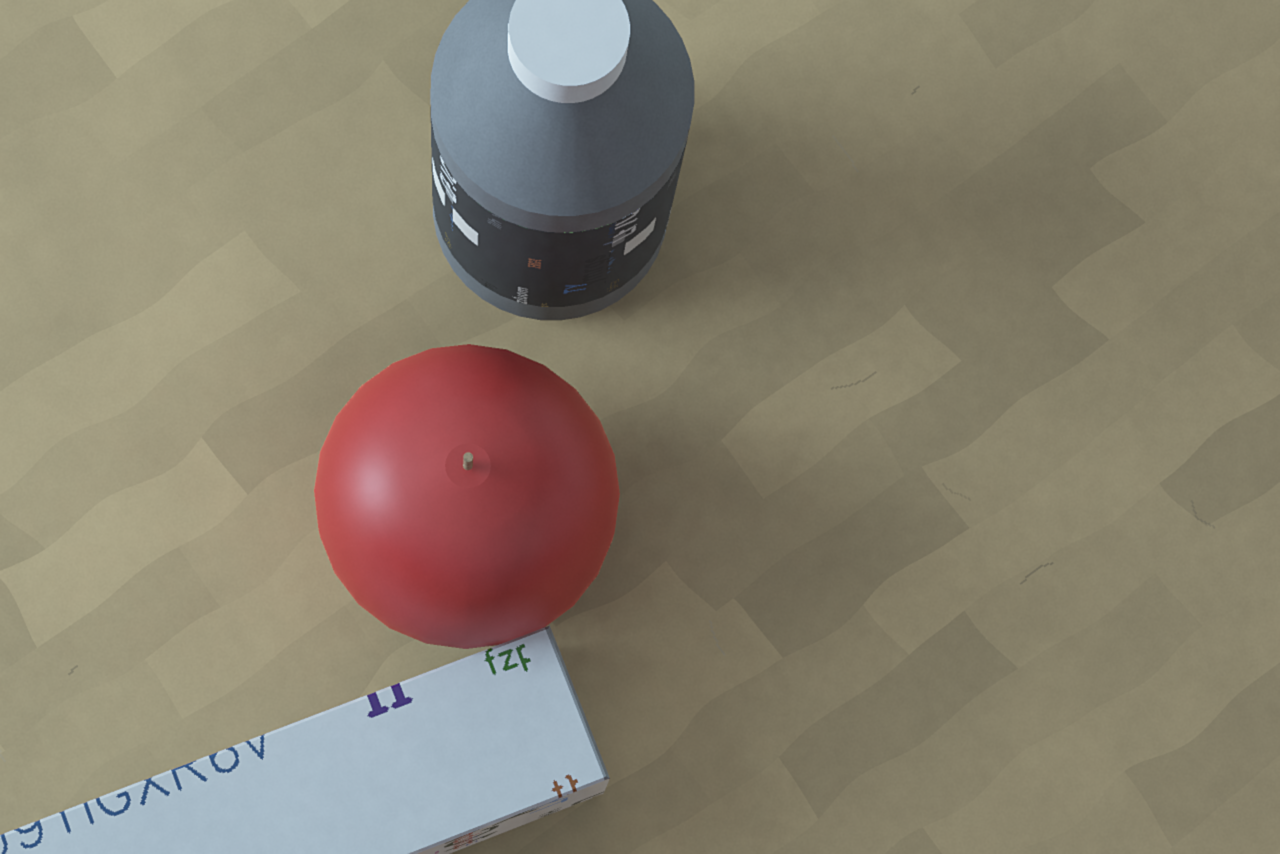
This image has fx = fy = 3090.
Query: What is the depth value of the bottle at (557, 149)?
Result: 785 mm.
Query: What is the depth value of the spot at (691, 142)?
Result: 915 mm.
Query: What is the depth value of the spot at (56, 459)?
Result: 882 mm.
Query: Is the spot at (405, 519) less than 500 mm out from the lens? (yes/no)
Result: No.
